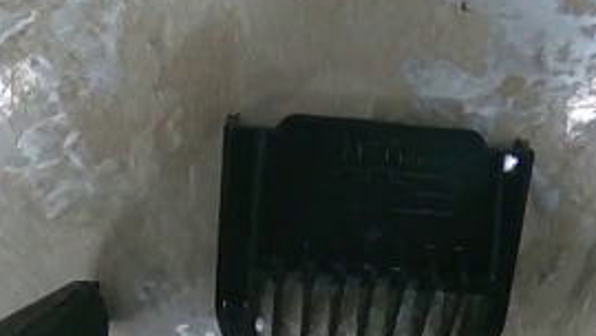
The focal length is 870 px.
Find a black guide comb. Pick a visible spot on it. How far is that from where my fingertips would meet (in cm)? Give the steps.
Where the fingertips would meet: pixel (356, 302), depth ≈ 14.9 cm
Black guide comb: pixel (378, 228), depth ≈ 14.3 cm
Ahead = object depth - fingertip depth = 14.3 - 14.9 = -0.6 cm
Right of the fingertips ≈ 0.4 cm
Down from the fingertips ≈ -1.3 cm
Straight-line distance = sqrt(ahead^2 + right^2 + down^2) = sqrt((-0.6)^2 + 0.4^2 + (-1.3)^2) = 1.5 cm
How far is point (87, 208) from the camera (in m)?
0.148
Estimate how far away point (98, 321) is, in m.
0.142
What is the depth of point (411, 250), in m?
0.145
